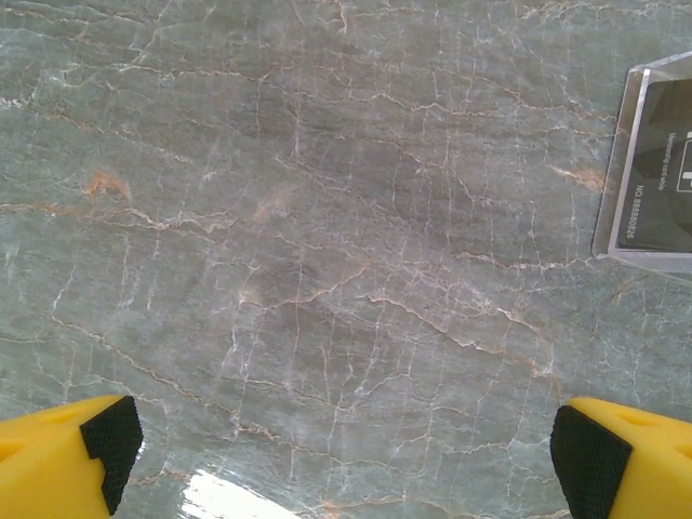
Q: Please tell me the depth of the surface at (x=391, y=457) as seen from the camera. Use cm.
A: 19.9 cm
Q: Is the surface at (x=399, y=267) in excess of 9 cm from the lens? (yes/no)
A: Yes
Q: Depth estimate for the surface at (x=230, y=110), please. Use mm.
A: 199 mm
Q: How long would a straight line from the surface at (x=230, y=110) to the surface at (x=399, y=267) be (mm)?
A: 109 mm
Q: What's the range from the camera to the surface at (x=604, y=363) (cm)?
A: 21.5 cm
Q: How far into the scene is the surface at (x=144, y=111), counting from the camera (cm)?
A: 19.4 cm
